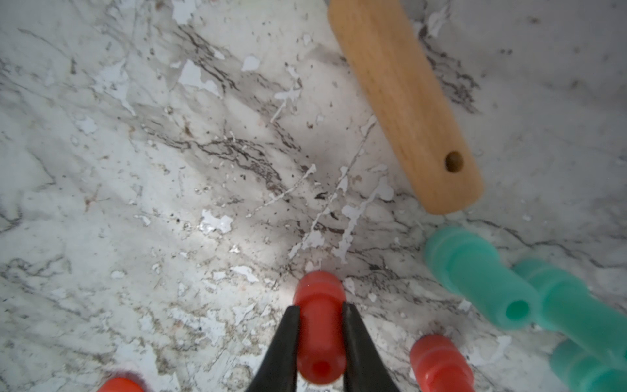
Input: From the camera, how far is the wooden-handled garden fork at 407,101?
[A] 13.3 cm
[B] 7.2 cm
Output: [B] 7.2 cm
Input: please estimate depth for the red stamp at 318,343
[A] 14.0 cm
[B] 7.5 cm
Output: [B] 7.5 cm
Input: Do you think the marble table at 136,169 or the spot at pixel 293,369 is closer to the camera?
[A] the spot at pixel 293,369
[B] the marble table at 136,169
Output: [A] the spot at pixel 293,369
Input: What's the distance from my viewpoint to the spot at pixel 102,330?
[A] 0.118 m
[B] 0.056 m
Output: [A] 0.118 m
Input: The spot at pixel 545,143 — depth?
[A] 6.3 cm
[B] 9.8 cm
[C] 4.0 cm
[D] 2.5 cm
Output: [B] 9.8 cm
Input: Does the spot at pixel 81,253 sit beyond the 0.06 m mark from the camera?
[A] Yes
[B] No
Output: [A] Yes
